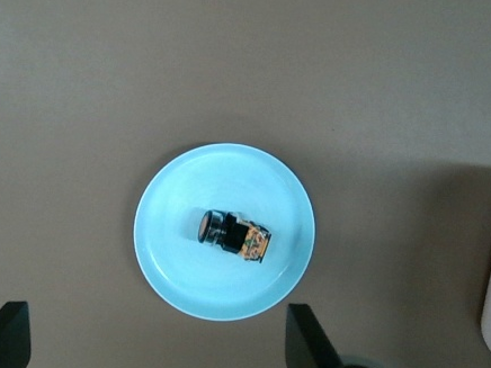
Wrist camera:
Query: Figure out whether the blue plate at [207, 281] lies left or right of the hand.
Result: Right.
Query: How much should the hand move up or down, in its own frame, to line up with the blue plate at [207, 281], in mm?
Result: 92mm down.
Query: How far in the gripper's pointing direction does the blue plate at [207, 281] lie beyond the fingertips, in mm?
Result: 296mm.
